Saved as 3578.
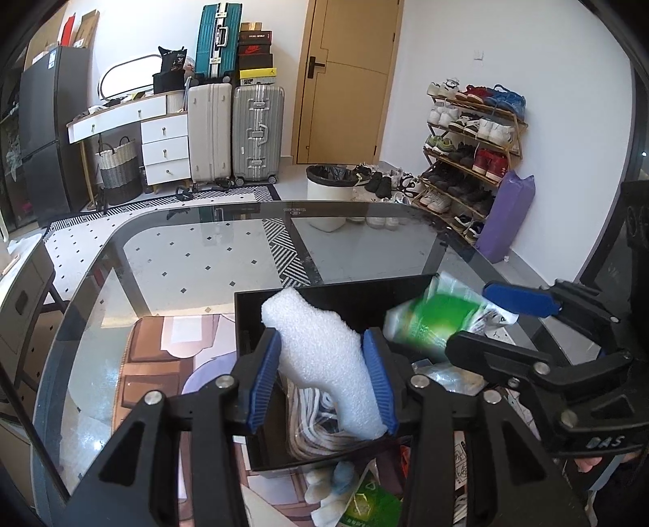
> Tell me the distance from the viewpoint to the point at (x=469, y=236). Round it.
134 cm
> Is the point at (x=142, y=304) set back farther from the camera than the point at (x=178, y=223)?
no
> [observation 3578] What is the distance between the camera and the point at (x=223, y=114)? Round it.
130 cm
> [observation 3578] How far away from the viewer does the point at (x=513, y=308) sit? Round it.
14 cm
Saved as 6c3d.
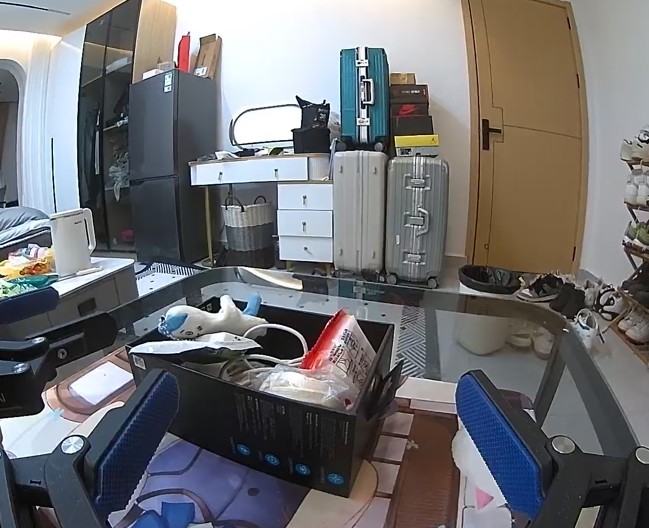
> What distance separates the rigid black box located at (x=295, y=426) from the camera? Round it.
17 cm
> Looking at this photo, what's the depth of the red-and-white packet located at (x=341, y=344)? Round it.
21 cm
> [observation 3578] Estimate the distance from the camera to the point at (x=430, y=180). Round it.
157 cm
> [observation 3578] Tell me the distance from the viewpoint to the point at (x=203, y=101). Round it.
119 cm
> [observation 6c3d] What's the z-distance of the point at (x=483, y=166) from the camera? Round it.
207 cm
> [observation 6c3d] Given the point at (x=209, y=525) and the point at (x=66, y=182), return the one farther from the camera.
the point at (x=66, y=182)
